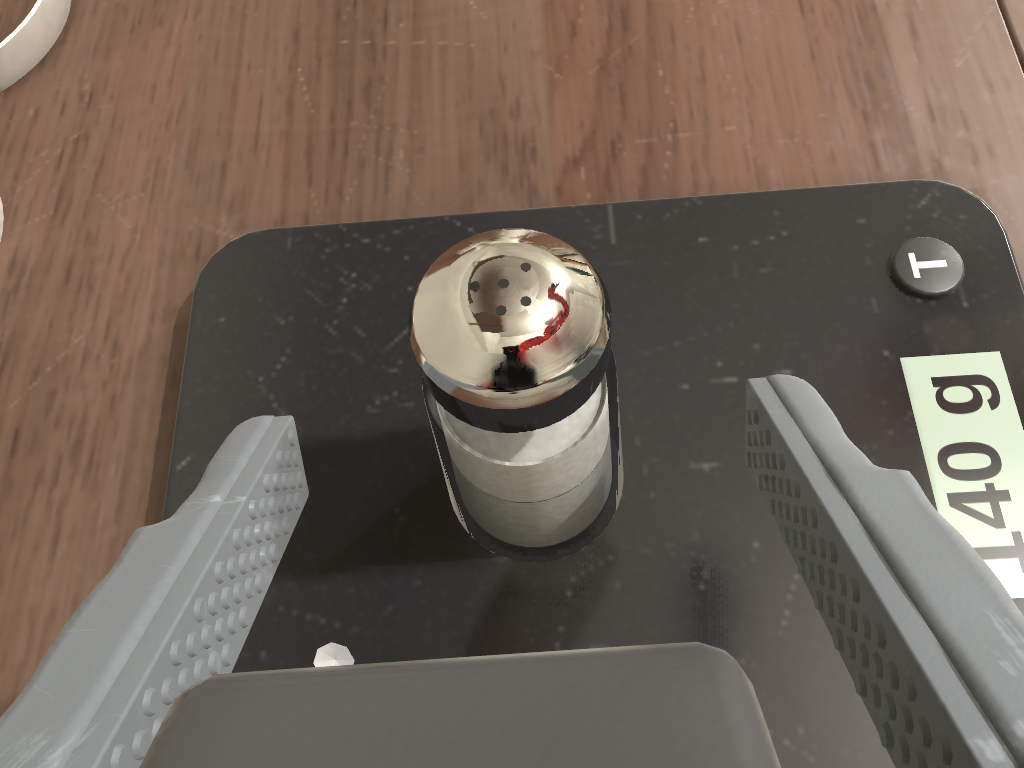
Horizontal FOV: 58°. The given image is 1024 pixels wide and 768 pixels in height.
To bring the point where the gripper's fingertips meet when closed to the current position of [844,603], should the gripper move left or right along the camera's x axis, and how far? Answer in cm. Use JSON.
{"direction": "right", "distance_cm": 4.0}

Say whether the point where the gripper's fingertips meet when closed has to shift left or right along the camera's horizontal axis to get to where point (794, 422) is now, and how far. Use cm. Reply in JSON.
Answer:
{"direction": "right", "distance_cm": 4.3}

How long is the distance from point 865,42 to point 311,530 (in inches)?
9.08

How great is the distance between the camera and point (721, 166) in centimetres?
28.0

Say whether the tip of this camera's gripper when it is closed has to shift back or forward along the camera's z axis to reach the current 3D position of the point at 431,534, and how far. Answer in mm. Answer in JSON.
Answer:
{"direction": "forward", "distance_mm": 49}

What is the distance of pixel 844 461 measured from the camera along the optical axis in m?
0.13

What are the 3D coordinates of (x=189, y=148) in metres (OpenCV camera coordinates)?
(-0.105, -0.077, 0.300)

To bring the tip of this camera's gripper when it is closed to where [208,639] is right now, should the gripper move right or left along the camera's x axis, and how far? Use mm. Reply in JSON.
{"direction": "left", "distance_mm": 41}

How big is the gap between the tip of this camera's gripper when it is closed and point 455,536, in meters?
0.06

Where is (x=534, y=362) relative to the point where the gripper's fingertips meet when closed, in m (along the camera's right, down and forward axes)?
(0.002, -0.013, -0.027)

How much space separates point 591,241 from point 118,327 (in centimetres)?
14.1

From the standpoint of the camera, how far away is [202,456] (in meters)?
0.23

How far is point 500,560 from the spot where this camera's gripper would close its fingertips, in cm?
5.5

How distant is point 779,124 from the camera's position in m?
0.28

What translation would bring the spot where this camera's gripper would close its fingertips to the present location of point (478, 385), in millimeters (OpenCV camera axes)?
(-7, -10, -26)

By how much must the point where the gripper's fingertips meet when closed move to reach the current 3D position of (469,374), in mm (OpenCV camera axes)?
(-8, -11, -26)

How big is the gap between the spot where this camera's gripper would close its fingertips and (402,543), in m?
0.06

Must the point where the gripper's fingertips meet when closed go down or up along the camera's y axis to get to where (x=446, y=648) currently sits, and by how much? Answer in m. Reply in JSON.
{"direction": "down", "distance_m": 0.049}

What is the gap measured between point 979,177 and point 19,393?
286mm

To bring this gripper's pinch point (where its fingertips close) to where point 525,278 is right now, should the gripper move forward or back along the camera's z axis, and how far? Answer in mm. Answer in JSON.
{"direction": "back", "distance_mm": 25}
